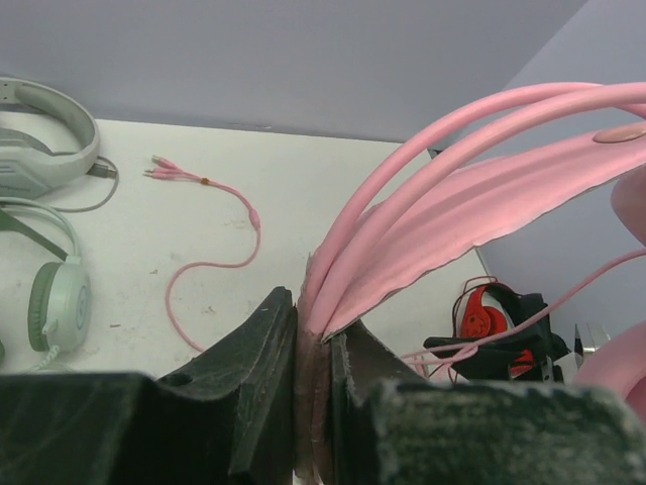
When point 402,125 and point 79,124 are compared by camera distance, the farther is point 402,125.
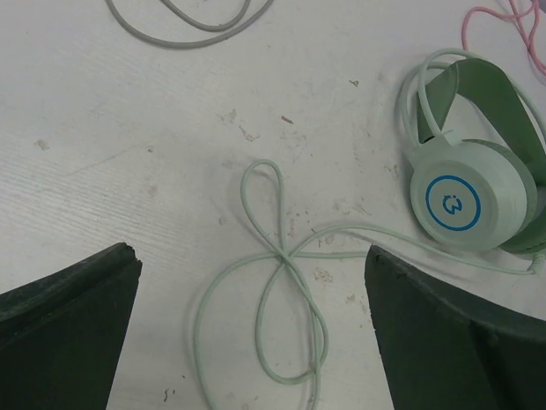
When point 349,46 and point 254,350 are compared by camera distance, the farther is point 349,46.
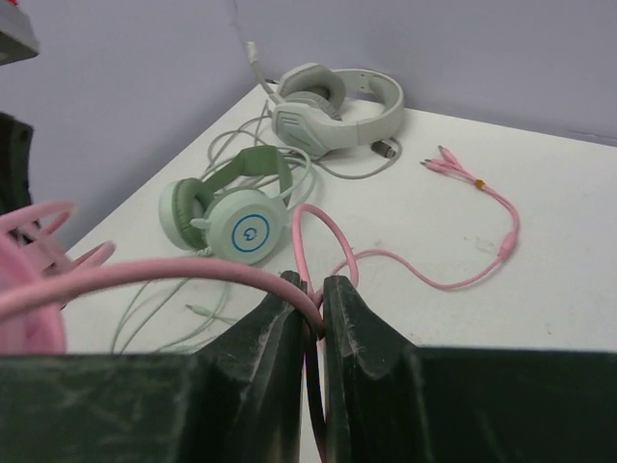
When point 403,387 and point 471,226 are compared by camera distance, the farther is point 471,226.
